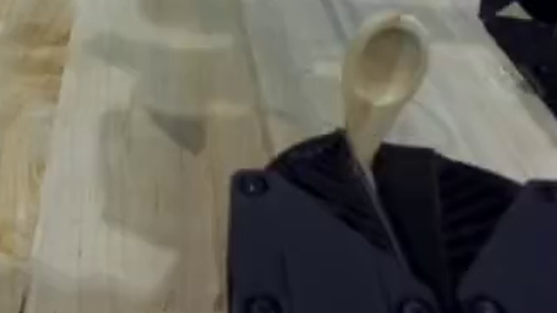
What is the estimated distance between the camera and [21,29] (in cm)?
42.1

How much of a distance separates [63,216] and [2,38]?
0.167 metres

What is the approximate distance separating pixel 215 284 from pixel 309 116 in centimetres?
16.1

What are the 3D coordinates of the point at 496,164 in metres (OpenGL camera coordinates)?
(0.149, -0.004, -0.445)

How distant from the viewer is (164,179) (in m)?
0.351

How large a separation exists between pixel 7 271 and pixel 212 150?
14.1cm

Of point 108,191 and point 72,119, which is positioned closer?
point 108,191

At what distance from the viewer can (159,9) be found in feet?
1.595

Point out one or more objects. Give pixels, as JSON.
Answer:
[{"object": "pale wooden spoon", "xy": [385, 73]}]

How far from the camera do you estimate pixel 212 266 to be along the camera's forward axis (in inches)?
12.45

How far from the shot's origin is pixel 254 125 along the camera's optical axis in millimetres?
409

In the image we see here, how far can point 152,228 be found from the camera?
323mm

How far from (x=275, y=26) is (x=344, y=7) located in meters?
0.091

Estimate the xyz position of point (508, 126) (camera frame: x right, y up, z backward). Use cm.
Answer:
(17.1, 2.3, -48.4)

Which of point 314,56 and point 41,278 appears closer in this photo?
point 41,278

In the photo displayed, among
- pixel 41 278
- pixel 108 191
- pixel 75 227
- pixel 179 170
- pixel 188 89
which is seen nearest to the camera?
pixel 41 278

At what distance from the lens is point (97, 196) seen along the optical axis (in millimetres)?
330

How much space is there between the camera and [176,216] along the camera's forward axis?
33.4 cm
